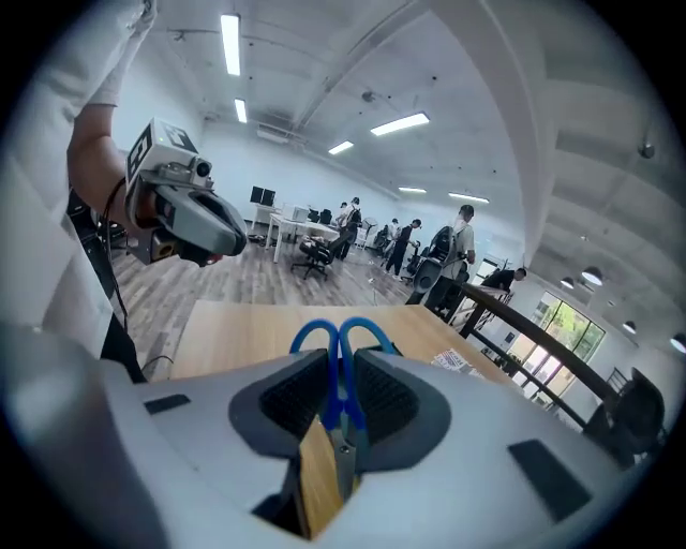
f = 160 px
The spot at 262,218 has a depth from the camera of 4.62 metres.
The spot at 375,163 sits 5.28 metres from the camera.
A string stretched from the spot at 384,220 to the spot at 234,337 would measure 7.23 metres.
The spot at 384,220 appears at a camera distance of 6.83 metres.
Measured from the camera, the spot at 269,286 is 2.02 metres away.
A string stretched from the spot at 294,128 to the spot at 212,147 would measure 2.52 metres.
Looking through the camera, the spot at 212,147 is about 3.27 metres away.
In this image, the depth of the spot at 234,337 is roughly 0.38 metres.
